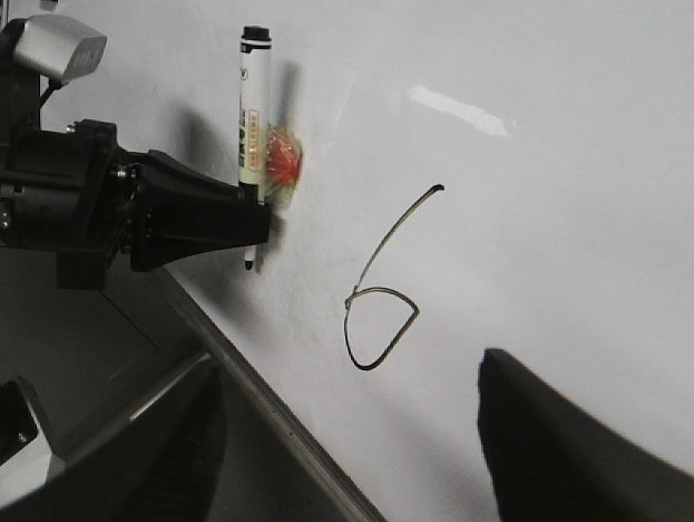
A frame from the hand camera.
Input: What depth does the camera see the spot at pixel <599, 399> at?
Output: 19.5 centimeters.
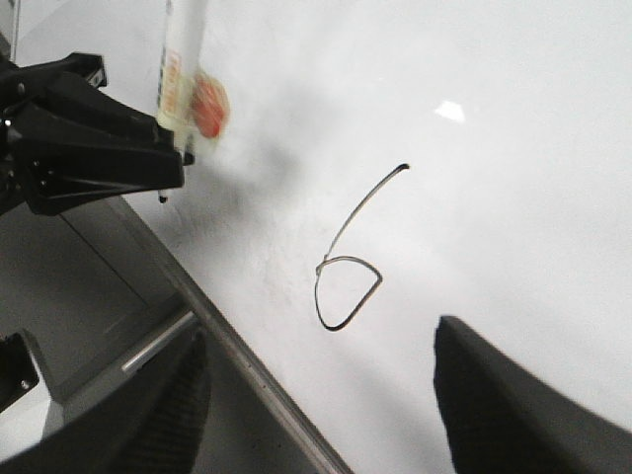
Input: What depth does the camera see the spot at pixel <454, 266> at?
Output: 21.8 centimeters.
